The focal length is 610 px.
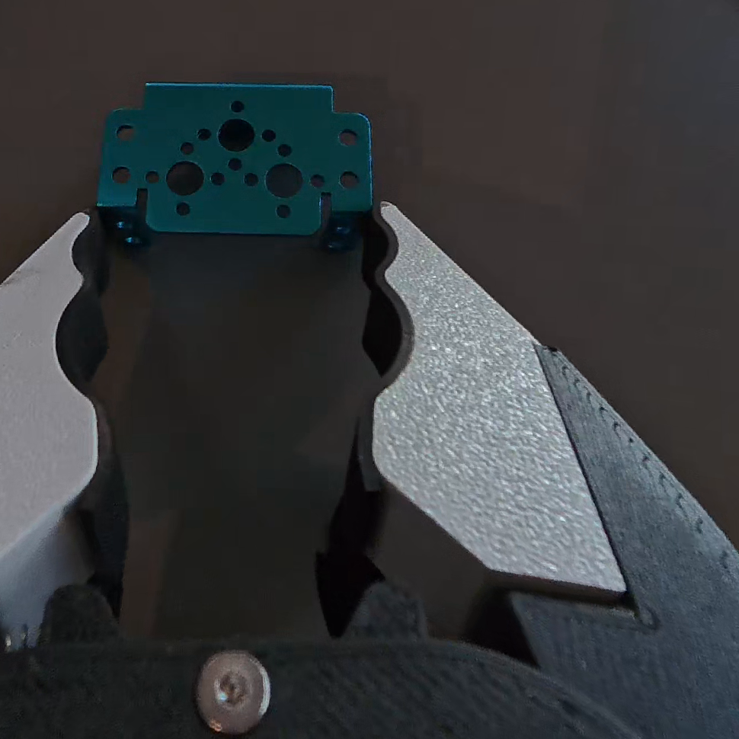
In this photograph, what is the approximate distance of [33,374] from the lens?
0.080 metres

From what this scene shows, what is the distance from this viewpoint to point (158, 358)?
140 mm

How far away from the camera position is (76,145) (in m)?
0.141

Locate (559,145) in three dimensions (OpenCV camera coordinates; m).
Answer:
(0.047, -0.060, 0.166)

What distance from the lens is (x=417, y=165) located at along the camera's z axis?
0.158 meters

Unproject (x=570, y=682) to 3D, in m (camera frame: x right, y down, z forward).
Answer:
(0.016, 0.026, 0.065)

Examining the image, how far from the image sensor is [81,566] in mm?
72

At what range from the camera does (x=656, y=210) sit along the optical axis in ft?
0.553

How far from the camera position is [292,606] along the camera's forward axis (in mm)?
141

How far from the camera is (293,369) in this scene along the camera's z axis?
14.7 cm

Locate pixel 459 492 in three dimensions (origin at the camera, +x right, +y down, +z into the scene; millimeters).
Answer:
(9, 13, 78)

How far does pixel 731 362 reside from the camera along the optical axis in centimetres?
16.7
